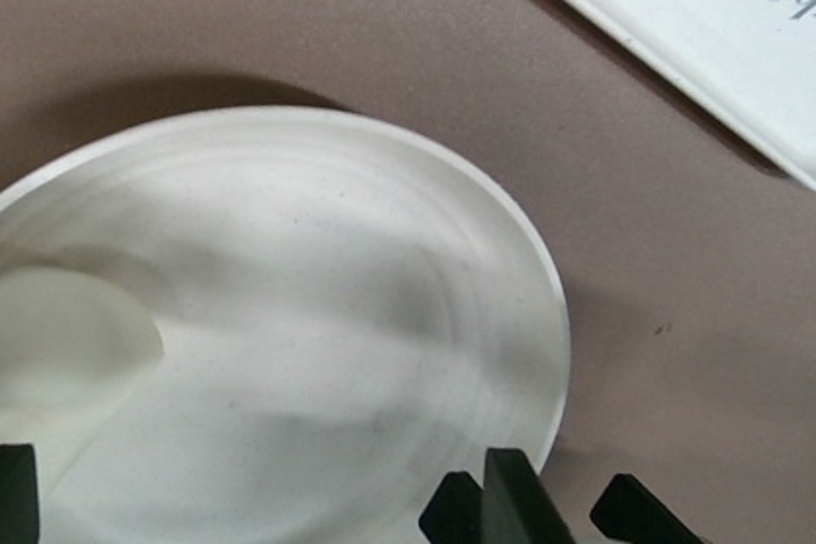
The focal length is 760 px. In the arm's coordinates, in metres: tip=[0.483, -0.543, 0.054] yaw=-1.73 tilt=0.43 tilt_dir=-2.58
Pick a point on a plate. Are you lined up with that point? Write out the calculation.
Plate: pixel (351, 294)
Spot straight below the gripper: (214, 358)
Error right in the picture ≈ 0.039 m
Error up in the picture ≈ 0.013 m
Picture right, in the arm's axes = (cos(yaw), sin(yaw)) = (cos(-1.73), sin(-1.73)) = (-0.159, -0.987)
Picture up, in the arm's axes = (-sin(yaw), cos(yaw)) = (0.987, -0.159)
Move = error right · picture right + error up · picture up = 0.039 · (-0.159, -0.987) + 0.013 · (0.987, -0.159) = (0.007, -0.041) m
New position = tip + move = (0.483, -0.543) + (0.007, -0.041) = (0.490, -0.584) m
Distance to move = √(0.007² + (-0.041)²) = 0.042 m
Lined up (within 0.02 m)? 0.042 ≥ 0.02, so no
